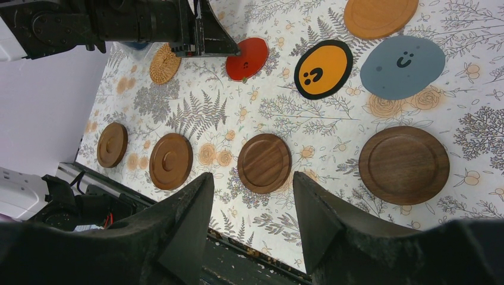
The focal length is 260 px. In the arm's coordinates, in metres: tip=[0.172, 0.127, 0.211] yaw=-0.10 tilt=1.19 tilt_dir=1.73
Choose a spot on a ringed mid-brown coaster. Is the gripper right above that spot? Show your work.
Ringed mid-brown coaster: at (403, 160)
Where the gripper would land: (343, 193)
Offset right in the picture ~ 0.071 m
Offset up in the picture ~ 0.034 m
Picture right, in the arm's axes = (cos(yaw), sin(yaw)) = (cos(-0.10), sin(-0.10)) = (0.995, -0.100)
Picture up, in the arm's axes = (-sin(yaw), cos(yaw)) = (0.100, 0.995)
Move = offset right * picture right + offset up * picture up = 0.071 * (0.995, -0.100) + 0.034 * (0.100, 0.995) = (0.074, 0.027) m
Goal = tip + move = (0.172, 0.127) + (0.074, 0.027) = (0.246, 0.154) m
Length of the move = sqrt(0.074**2 + 0.027**2) = 0.079 m
Lined up (within 0.02 m)? 0.079 >= 0.02, so no
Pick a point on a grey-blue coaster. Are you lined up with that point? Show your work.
Grey-blue coaster: at (403, 65)
Where the gripper would land: (343, 193)
Offset right in the picture ~ 0.085 m
Offset up in the picture ~ 0.152 m
Picture right, in the arm's axes = (cos(yaw), sin(yaw)) = (cos(-0.10), sin(-0.10)) = (0.995, -0.100)
Picture up, in the arm's axes = (-sin(yaw), cos(yaw)) = (0.100, 0.995)
Move = offset right * picture right + offset up * picture up = 0.085 * (0.995, -0.100) + 0.152 * (0.100, 0.995) = (0.100, 0.143) m
Goal = tip + move = (0.172, 0.127) + (0.100, 0.143) = (0.272, 0.270) m
Length of the move = sqrt(0.100**2 + 0.143**2) = 0.174 m
Lined up (within 0.02 m)? 0.174 >= 0.02, so no
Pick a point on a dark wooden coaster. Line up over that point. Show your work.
Dark wooden coaster: at (170, 163)
Where the gripper would land: (343, 193)
Offset right in the picture ~ -0.310 m
Offset up in the picture ~ 0.064 m
Picture right, in the arm's axes = (cos(yaw), sin(yaw)) = (cos(-0.10), sin(-0.10)) = (0.995, -0.100)
Picture up, in the arm's axes = (-sin(yaw), cos(yaw)) = (0.100, 0.995)
Move = offset right * picture right + offset up * picture up = -0.310 * (0.995, -0.100) + 0.064 * (0.100, 0.995) = (-0.302, 0.095) m
Goal = tip + move = (0.172, 0.127) + (-0.302, 0.095) = (-0.130, 0.222) m
Length of the move = sqrt((-0.302)**2 + 0.095**2) = 0.317 m
Lined up to begin with (within 0.02 m)? 0.317 >= 0.02, so no
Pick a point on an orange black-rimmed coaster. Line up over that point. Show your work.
Orange black-rimmed coaster: at (323, 70)
Where the gripper would land: (343, 193)
Offset right in the picture ~ -0.013 m
Offset up in the picture ~ 0.173 m
Picture right, in the arm's axes = (cos(yaw), sin(yaw)) = (cos(-0.10), sin(-0.10)) = (0.995, -0.100)
Picture up, in the arm's axes = (-sin(yaw), cos(yaw)) = (0.100, 0.995)
Move = offset right * picture right + offset up * picture up = -0.013 * (0.995, -0.100) + 0.173 * (0.100, 0.995) = (0.004, 0.173) m
Goal = tip + move = (0.172, 0.127) + (0.004, 0.173) = (0.176, 0.300) m
Length of the move = sqrt(0.004**2 + 0.173**2) = 0.173 m
Lined up to begin with (within 0.02 m)? 0.173 >= 0.02, so no
